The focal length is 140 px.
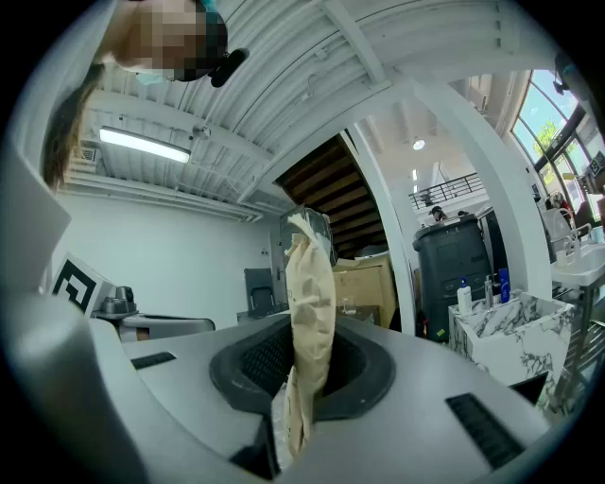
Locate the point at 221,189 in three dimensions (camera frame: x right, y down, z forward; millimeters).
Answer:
(-1637, -1049, 2507)

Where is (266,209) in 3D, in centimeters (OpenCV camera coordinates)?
(-80.6, -69.8, 291.6)

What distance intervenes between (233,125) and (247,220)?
2.065 metres

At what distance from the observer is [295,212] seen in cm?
180.9

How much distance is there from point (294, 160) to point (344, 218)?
56.32 inches

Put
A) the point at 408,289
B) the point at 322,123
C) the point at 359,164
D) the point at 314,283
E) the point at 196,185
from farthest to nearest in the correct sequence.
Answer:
the point at 196,185 → the point at 359,164 → the point at 322,123 → the point at 408,289 → the point at 314,283

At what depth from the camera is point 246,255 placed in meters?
2.988

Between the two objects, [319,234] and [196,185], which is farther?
[196,185]

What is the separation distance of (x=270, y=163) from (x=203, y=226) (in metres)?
1.829

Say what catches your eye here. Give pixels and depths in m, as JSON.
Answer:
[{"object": "beige paper packet", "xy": [313, 284], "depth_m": 0.079}]

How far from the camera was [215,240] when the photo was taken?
8.440 ft

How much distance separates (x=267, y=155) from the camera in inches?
73.53

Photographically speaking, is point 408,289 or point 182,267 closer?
point 408,289

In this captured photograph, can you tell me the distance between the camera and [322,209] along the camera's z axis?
8.563ft

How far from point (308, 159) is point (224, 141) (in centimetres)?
120.1

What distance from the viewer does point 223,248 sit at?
104.99 inches

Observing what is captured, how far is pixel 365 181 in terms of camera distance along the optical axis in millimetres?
1952

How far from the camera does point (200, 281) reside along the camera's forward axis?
2.187m
